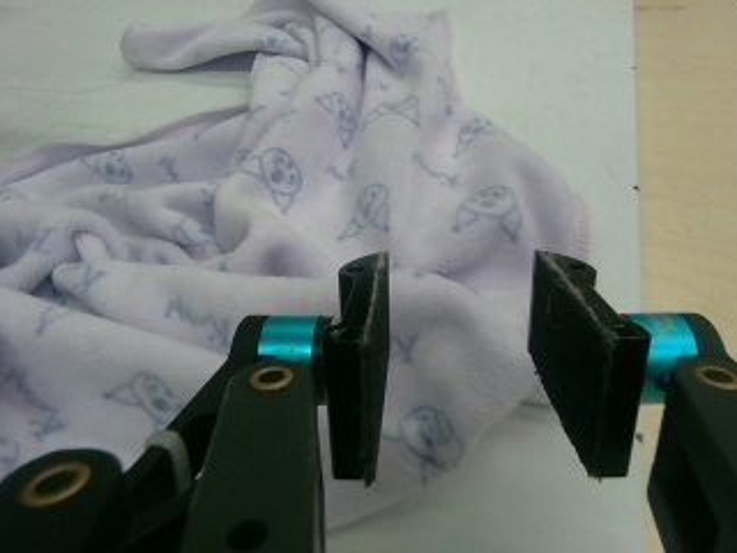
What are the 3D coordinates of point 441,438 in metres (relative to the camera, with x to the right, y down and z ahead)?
(0.021, 0.046, 0.141)

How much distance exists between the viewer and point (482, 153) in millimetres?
215

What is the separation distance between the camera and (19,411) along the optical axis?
148 mm

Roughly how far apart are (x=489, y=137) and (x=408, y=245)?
0.068 meters

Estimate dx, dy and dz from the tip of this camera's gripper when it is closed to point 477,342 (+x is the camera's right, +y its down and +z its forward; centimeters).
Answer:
(1.1, 1.1, 2.0)

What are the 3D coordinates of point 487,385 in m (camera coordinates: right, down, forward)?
(0.033, 0.030, 0.136)

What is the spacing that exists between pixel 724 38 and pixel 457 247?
33.4 centimetres

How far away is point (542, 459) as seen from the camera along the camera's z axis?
14.6 centimetres

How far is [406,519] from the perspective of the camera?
140 mm

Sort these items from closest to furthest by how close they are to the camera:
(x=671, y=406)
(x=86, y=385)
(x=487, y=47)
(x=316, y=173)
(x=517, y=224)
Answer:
(x=671, y=406) < (x=86, y=385) < (x=517, y=224) < (x=316, y=173) < (x=487, y=47)

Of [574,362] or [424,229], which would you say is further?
[424,229]

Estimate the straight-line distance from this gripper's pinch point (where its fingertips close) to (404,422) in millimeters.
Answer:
43

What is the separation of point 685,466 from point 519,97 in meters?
0.264

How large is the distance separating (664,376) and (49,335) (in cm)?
15.9

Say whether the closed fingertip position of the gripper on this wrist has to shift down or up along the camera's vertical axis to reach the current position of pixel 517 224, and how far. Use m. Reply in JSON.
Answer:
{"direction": "up", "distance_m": 0.027}

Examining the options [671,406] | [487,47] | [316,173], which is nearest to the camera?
[671,406]

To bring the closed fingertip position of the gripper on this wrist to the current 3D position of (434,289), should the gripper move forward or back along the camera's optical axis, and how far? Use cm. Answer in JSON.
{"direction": "forward", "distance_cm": 1.9}

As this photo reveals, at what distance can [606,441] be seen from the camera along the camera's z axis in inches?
2.85

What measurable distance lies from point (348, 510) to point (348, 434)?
69mm

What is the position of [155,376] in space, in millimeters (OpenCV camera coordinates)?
(-56, 27, 138)

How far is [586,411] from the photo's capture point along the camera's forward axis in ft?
0.247

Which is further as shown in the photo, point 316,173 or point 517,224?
point 316,173

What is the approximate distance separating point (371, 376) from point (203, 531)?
0.033 m

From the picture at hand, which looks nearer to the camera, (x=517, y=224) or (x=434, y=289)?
(x=434, y=289)

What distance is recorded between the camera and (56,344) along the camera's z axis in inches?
5.99

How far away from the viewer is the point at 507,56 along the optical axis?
0.325 m

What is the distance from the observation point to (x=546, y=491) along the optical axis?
0.460 feet
